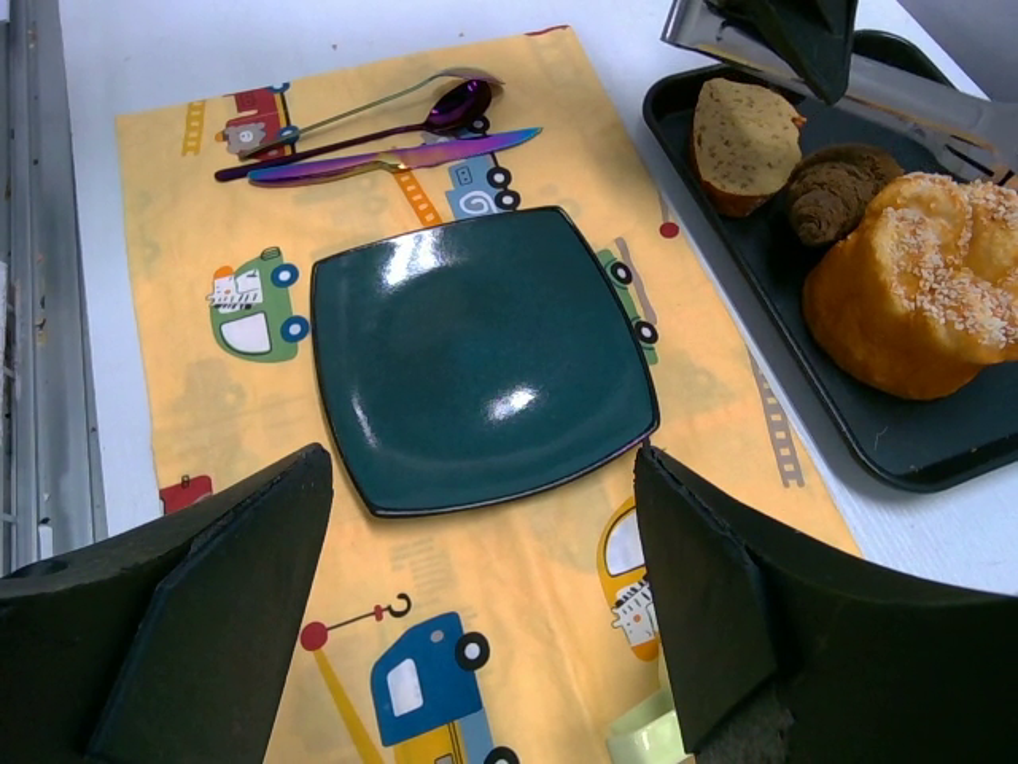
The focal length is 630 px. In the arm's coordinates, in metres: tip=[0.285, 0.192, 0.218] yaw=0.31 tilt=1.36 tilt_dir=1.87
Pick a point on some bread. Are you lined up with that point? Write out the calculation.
Bread: pixel (743, 150)
Spot straight below the gripper: (477, 595)
Error right in the image ≈ 0.179 m
Error up in the image ≈ 0.297 m
Image right, in the arm's axes = (cos(yaw), sin(yaw)) = (cos(0.31), sin(0.31)) = (0.952, 0.305)
Image up, in the arm's axes = (-sin(yaw), cos(yaw)) = (-0.305, 0.952)
Move = error right × image right + error up × image up = 0.179 × (0.952, 0.305) + 0.297 × (-0.305, 0.952) = (0.080, 0.337) m
Goal = tip + move = (0.285, 0.192) + (0.080, 0.337) = (0.365, 0.529) m
Distance to move = √(0.080² + 0.337²) = 0.346 m
Lined up (within 0.02 m)? 0.346 ≥ 0.02, so no
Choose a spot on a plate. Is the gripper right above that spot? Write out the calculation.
Plate: pixel (482, 365)
Spot straight below the gripper: (477, 595)
Error right in the image ≈ 0.000 m
Error up in the image ≈ 0.125 m
Image right, in the arm's axes = (cos(yaw), sin(yaw)) = (cos(0.31), sin(0.31)) = (0.952, 0.305)
Image up, in the arm's axes = (-sin(yaw), cos(yaw)) = (-0.305, 0.952)
Move = error right × image right + error up × image up = 0.000 × (0.952, 0.305) + 0.125 × (-0.305, 0.952) = (-0.038, 0.119) m
Goal = tip + move = (0.285, 0.192) + (-0.038, 0.119) = (0.247, 0.311) m
Distance to move = √((-0.038)² + 0.119²) = 0.125 m
Lined up (within 0.02 m)? 0.125 ≥ 0.02, so no
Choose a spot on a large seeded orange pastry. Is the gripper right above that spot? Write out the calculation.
Large seeded orange pastry: pixel (910, 303)
Spot straight below the gripper: (477, 595)
Error right in the image ≈ 0.229 m
Error up in the image ≈ 0.141 m
Image right, in the arm's axes = (cos(yaw), sin(yaw)) = (cos(0.31), sin(0.31)) = (0.952, 0.305)
Image up, in the arm's axes = (-sin(yaw), cos(yaw)) = (-0.305, 0.952)
Move = error right × image right + error up × image up = 0.229 × (0.952, 0.305) + 0.141 × (-0.305, 0.952) = (0.175, 0.204) m
Goal = tip + move = (0.285, 0.192) + (0.175, 0.204) = (0.460, 0.396) m
Distance to move = √(0.175² + 0.204²) = 0.269 m
Lined up (within 0.02 m)? 0.269 ≥ 0.02, so no
